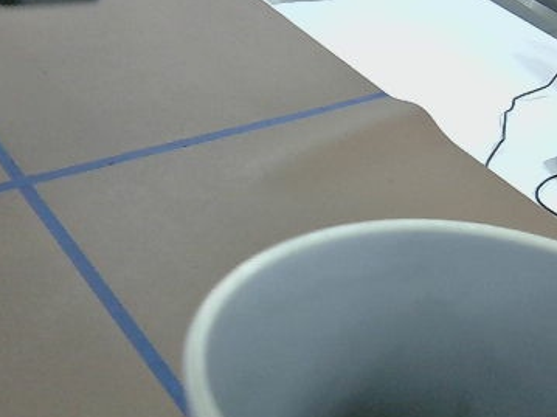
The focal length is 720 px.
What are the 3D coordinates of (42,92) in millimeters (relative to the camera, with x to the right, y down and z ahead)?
(-208, -104, 661)

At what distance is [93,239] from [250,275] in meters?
0.42

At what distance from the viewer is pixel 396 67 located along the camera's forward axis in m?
1.09

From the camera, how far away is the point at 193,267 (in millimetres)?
525

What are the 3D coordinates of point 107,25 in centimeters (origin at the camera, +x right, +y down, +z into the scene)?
(-18.2, -19.7, 78.6)

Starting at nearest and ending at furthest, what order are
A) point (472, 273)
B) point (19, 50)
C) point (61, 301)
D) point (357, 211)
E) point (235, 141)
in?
point (472, 273)
point (61, 301)
point (357, 211)
point (235, 141)
point (19, 50)

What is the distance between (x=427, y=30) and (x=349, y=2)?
0.487ft

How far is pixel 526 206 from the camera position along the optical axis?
2.188 feet

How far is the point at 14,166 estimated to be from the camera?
576mm

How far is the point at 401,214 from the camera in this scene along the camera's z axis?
62.0cm

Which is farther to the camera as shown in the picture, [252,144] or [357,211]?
[252,144]

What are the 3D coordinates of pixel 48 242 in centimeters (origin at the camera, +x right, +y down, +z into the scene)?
(-15.7, 2.3, 51.9)

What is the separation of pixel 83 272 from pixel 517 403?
408 millimetres

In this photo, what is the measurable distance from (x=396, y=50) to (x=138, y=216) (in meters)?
0.70

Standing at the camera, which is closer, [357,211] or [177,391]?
[177,391]

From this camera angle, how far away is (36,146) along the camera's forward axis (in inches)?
23.61

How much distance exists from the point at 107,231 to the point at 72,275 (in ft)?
0.16

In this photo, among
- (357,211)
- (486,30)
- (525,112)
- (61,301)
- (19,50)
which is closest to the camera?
(61,301)

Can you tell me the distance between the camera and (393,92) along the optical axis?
1022 millimetres

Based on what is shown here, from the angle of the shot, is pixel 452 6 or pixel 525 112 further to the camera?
pixel 452 6

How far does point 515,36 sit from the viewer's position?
51.48 inches

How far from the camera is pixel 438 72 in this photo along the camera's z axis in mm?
1111

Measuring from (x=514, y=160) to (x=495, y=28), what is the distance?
0.48 meters
